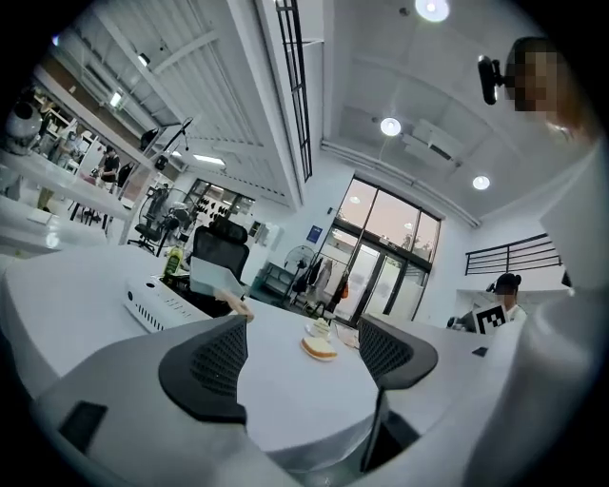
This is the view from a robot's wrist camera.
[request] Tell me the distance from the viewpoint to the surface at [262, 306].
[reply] Roughly 0.74 meters
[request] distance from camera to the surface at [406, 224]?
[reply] Roughly 4.23 meters
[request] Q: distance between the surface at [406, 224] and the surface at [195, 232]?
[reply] Roughly 5.41 meters
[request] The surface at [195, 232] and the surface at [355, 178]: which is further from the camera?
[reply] The surface at [355, 178]
